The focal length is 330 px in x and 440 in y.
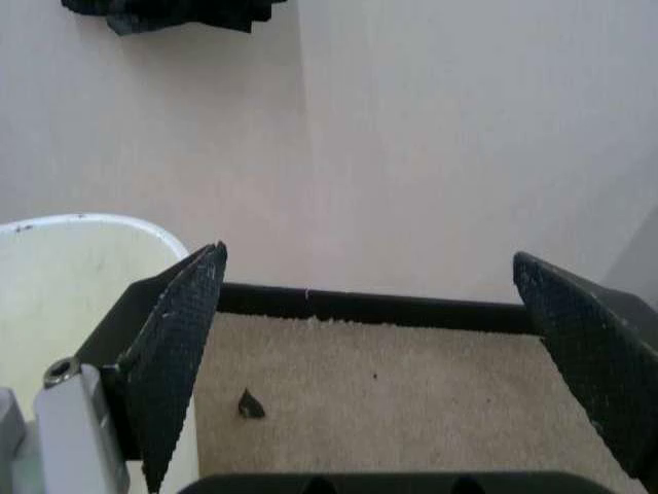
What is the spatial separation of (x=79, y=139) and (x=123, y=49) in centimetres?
14.8

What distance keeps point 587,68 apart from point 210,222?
64.1 centimetres

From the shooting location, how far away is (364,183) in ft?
1.894

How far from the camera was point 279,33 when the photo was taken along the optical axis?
0.500 m

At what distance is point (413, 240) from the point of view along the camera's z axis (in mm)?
611

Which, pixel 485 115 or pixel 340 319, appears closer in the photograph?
pixel 485 115

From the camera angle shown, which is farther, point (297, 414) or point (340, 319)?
point (340, 319)

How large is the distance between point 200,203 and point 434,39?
0.434m

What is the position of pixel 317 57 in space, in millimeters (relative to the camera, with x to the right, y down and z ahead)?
(-8, -218, 509)

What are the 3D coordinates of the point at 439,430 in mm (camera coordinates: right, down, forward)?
(181, 210, 512)

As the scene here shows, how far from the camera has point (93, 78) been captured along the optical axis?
1.737 feet

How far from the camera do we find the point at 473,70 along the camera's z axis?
507 mm

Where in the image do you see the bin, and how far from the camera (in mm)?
[72, 279], 350 mm

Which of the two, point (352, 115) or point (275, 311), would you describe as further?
point (275, 311)

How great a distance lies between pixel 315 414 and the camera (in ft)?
1.718

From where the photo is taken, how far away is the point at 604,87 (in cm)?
50.7

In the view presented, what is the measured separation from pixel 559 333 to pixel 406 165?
1.585 feet

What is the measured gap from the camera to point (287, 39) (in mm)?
503
